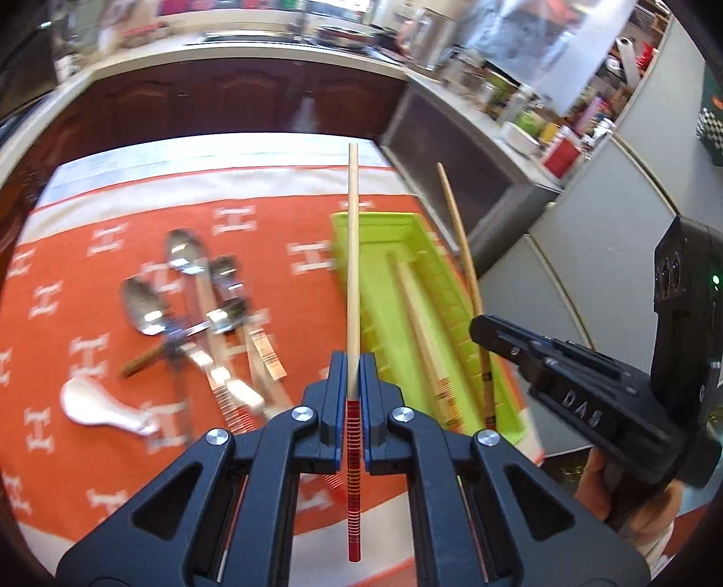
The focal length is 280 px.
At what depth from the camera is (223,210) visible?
12.41 inches

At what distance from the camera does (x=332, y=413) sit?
0.080m

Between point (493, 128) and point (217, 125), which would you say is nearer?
point (493, 128)

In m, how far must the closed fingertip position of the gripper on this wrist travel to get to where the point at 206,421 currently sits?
0.160

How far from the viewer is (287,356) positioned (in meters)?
0.248

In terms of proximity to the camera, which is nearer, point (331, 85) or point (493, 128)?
point (493, 128)

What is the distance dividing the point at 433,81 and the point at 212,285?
1063 millimetres

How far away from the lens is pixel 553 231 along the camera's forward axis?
0.512 meters

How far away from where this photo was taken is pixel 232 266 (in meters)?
0.270

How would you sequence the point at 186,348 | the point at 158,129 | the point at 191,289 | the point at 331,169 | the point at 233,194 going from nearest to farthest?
1. the point at 186,348
2. the point at 191,289
3. the point at 233,194
4. the point at 331,169
5. the point at 158,129

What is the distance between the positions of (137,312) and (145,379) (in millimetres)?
63

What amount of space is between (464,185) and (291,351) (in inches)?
27.03

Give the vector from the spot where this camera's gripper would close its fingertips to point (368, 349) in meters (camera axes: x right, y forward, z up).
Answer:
(0.015, 0.144, -0.031)

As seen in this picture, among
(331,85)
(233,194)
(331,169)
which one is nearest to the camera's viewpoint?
(233,194)

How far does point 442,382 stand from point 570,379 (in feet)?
0.643

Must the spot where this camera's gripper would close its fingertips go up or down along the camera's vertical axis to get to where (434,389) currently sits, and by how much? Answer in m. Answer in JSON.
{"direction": "down", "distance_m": 0.074}

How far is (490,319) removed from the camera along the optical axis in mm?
159

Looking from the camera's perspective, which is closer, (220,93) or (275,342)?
(275,342)

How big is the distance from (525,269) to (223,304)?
645 mm

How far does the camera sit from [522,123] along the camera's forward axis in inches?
26.04

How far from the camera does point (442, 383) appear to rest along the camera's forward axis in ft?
0.885

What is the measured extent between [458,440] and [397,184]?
18.04 inches

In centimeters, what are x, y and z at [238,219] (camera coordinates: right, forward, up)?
(-14.3, 31.6, 8.1)

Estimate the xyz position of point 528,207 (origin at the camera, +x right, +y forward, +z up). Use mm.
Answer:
(438, 584, 195)

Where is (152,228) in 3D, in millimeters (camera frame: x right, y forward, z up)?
(-246, 269, 69)

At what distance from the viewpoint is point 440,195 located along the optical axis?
80.5 cm

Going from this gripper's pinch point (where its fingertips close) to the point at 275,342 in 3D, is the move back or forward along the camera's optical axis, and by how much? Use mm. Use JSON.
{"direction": "forward", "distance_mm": 120}
